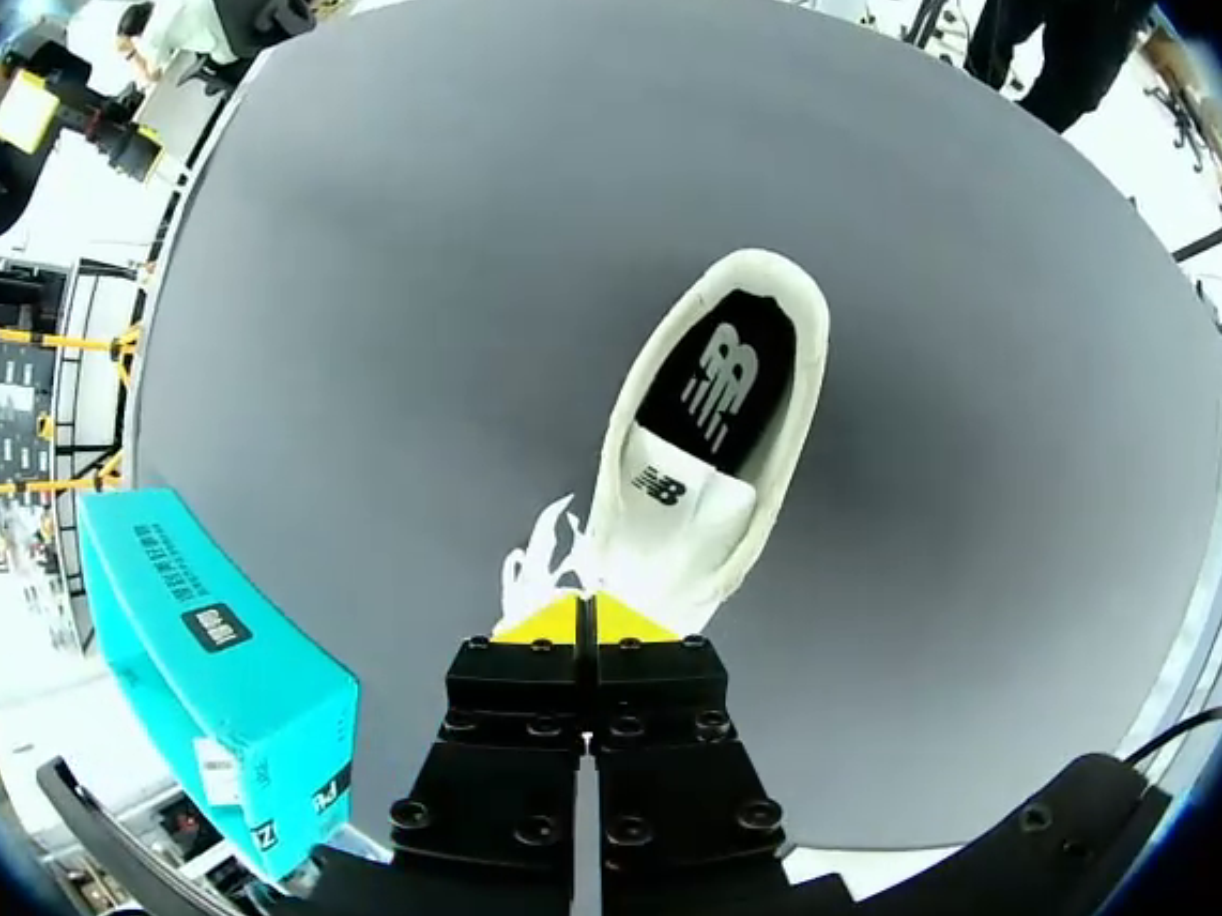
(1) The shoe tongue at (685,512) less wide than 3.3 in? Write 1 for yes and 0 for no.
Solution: 1
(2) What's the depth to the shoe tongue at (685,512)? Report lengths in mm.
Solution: Roughly 159 mm from the viewpoint.
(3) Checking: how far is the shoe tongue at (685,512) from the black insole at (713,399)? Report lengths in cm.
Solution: They're about 7.8 cm apart.
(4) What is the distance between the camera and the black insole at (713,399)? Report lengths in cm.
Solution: Somewhere near 21.8 cm.
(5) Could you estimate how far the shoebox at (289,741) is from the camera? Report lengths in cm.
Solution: Around 22.3 cm.
